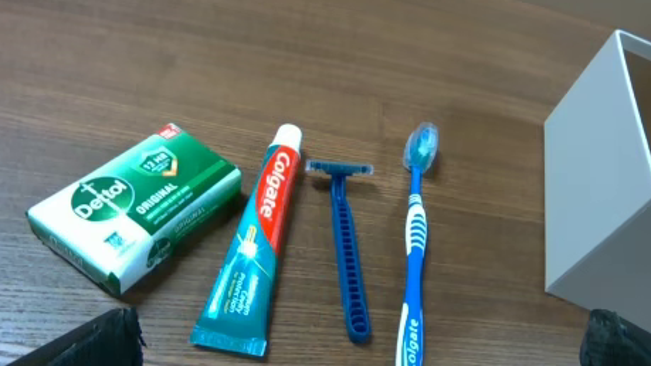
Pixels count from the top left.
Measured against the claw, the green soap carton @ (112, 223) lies left.
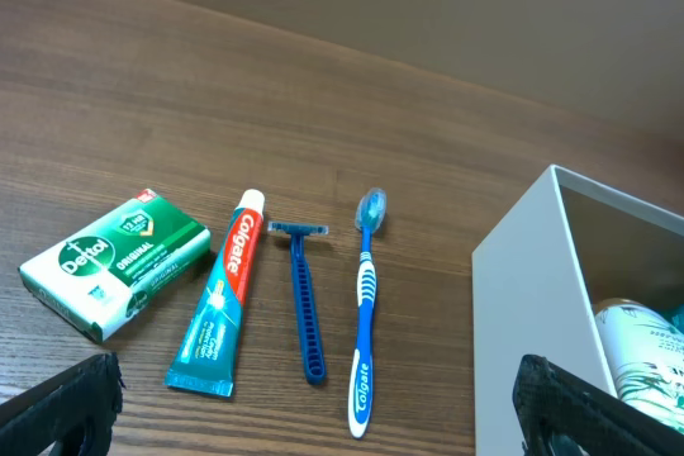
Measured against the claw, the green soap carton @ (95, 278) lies left.
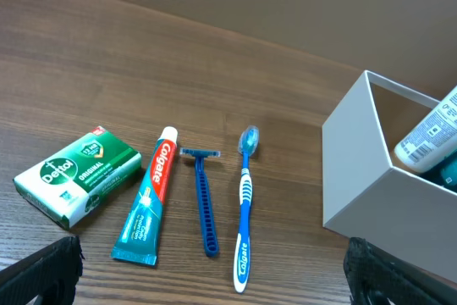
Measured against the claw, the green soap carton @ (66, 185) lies left.
